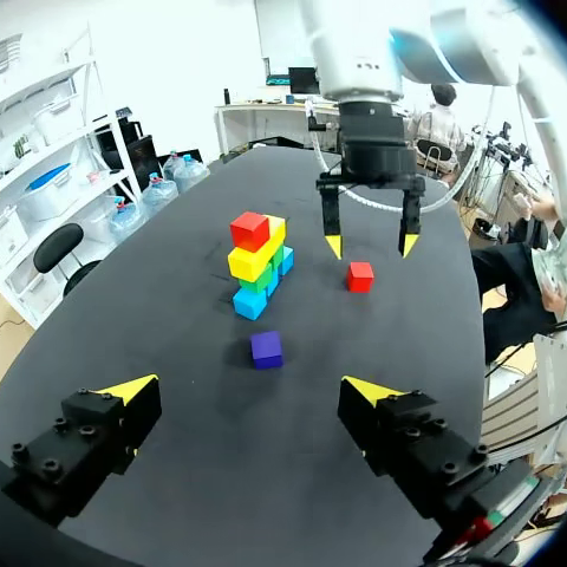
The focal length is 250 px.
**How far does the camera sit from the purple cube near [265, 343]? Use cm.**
26.0 centimetres

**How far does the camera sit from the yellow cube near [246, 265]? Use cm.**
26.3 centimetres

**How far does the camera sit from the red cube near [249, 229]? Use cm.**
24.5 centimetres

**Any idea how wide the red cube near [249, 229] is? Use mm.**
41 millimetres

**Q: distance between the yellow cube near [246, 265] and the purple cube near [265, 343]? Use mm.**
85 millimetres

